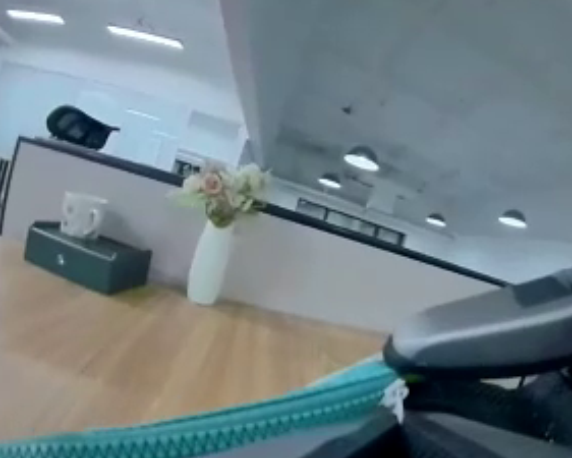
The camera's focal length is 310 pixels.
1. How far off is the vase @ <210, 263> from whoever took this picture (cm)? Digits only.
68.8
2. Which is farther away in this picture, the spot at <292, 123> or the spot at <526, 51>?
spot at <292, 123>
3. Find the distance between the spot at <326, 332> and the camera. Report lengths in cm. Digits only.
69.5
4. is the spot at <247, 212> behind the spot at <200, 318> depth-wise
yep
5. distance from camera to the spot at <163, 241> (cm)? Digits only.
74.3
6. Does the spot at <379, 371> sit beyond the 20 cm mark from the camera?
nope
